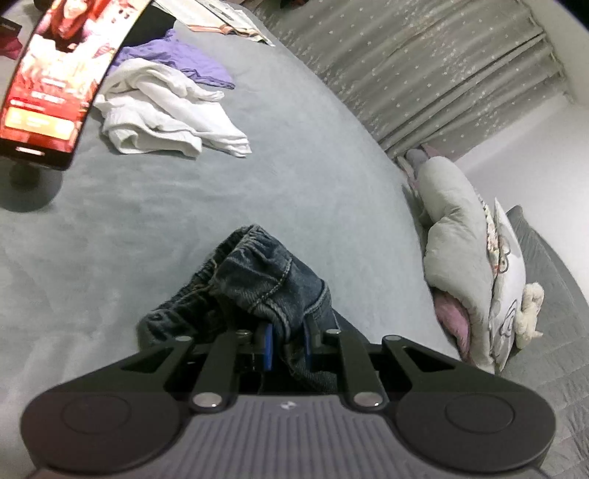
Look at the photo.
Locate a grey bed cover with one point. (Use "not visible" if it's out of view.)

(301, 177)

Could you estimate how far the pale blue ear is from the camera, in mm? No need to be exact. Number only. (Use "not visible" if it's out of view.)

not visible

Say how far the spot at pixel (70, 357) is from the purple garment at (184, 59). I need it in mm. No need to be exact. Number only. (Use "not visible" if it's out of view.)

513

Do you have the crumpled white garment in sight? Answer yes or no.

Yes.

